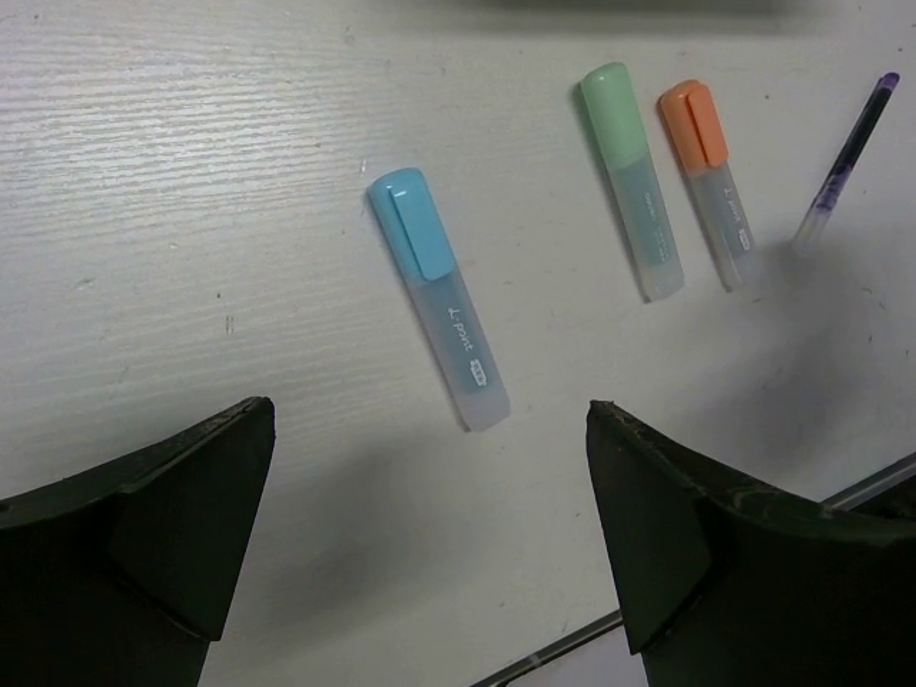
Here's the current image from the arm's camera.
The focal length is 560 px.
> How much jaw opening does the blue marker @ (437, 295) require?
Side to side, the width of the blue marker @ (437, 295) is about 2.3 cm.
> Let me know the length of the blue marker @ (437, 295).
The length of the blue marker @ (437, 295) is about 11.9 cm.
> Tell me the distance from the viewpoint to the blue marker @ (437, 295).
In camera coordinates, the blue marker @ (437, 295) has a depth of 23.5 cm.
